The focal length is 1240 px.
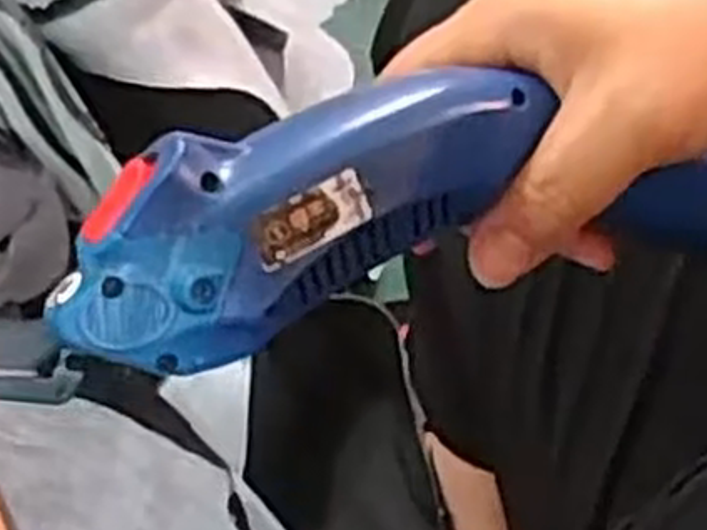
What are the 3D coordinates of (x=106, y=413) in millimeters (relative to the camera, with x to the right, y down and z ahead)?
(-59, 36, 301)

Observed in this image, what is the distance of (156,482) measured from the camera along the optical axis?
318mm

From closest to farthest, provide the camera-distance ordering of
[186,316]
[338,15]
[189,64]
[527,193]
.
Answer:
[186,316] < [527,193] < [189,64] < [338,15]

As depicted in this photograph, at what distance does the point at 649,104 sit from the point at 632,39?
0.059 feet

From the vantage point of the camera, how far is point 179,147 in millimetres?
286

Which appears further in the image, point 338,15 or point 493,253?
point 338,15

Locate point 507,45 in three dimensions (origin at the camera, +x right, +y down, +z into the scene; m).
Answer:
(0.041, -0.058, 0.325)

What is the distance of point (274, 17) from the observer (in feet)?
3.146

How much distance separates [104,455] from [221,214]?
0.222 feet

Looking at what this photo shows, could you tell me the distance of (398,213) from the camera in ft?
0.978

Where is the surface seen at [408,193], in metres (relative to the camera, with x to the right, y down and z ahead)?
(0.013, -0.017, 0.297)

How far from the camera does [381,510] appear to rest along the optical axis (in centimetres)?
69.7

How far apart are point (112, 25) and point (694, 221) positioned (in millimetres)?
527

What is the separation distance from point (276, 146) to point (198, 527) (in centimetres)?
10.8

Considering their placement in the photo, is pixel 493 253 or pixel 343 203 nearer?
pixel 343 203

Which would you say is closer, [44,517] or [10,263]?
[44,517]

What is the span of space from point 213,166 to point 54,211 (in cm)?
42.9

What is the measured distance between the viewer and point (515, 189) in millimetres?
317

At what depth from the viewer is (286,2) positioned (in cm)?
97.1

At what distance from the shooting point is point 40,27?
2.632 ft

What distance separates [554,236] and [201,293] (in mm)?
94

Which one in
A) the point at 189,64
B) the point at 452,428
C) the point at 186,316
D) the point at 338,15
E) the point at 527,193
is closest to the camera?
the point at 186,316

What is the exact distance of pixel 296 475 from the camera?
2.247 ft
